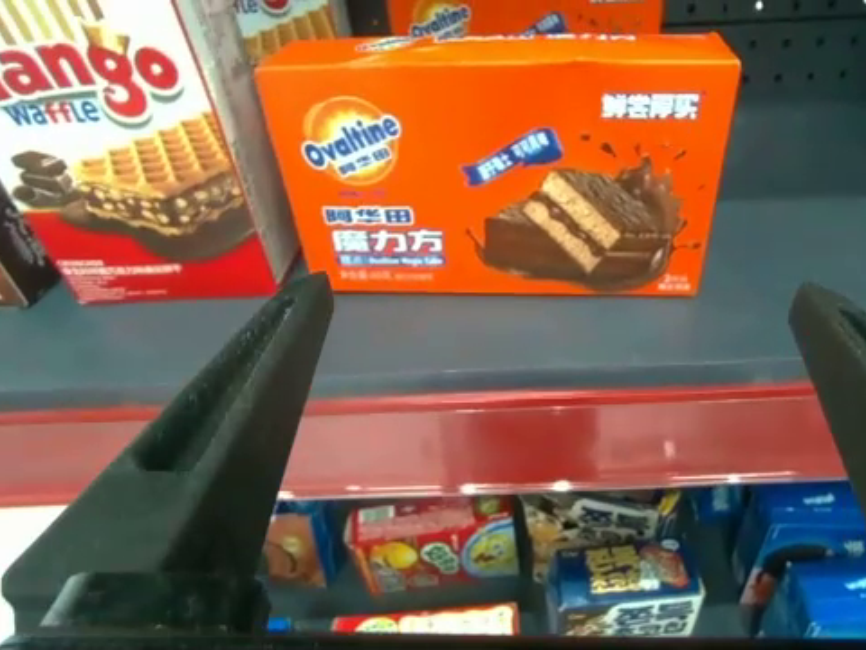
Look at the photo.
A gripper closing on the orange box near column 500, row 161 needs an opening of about 0.097 metres.
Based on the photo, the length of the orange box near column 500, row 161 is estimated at 0.162 metres.
